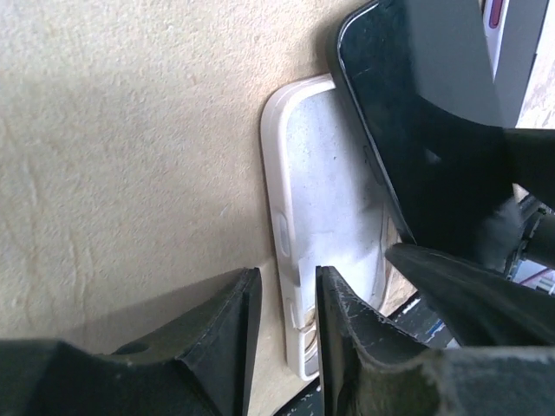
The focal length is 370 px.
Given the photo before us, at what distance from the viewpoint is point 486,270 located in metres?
0.130

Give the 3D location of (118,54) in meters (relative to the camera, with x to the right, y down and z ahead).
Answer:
(-0.038, -0.037, 0.093)

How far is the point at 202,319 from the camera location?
93 mm

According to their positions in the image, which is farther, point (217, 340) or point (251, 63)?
point (251, 63)

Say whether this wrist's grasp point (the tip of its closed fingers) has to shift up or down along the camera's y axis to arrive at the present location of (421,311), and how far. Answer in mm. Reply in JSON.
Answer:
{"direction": "down", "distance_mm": 60}

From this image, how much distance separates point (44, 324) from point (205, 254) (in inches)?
1.94

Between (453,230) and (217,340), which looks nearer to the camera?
(217,340)

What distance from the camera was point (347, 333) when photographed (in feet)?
0.266

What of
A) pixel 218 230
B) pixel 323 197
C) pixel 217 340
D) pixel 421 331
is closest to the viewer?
pixel 217 340

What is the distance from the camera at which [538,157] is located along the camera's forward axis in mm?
164

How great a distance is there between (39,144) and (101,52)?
0.084 feet

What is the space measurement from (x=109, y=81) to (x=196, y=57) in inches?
0.95

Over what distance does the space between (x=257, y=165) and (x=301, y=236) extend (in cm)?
4.2

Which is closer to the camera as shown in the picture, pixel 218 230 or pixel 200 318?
pixel 200 318

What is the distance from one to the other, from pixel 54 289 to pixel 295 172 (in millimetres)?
86

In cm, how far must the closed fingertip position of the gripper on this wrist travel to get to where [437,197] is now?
7.2

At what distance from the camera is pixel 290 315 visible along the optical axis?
0.171m

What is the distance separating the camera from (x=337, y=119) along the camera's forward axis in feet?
0.491

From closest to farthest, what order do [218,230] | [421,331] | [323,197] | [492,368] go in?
1. [492,368]
2. [218,230]
3. [323,197]
4. [421,331]

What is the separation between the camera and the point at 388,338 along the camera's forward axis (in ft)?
0.252

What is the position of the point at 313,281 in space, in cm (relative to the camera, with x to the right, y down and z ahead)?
(1.8, 3.5, 18.0)

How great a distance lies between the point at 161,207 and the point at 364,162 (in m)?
0.097

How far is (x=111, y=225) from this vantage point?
0.107m

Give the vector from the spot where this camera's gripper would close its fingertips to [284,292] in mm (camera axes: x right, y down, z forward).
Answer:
(-1, 11, 16)

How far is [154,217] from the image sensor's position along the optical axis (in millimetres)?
115

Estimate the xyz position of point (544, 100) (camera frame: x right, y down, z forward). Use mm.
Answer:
(252, -102, 331)

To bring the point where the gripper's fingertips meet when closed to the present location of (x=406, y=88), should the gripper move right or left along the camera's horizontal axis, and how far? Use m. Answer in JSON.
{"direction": "right", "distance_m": 0.043}
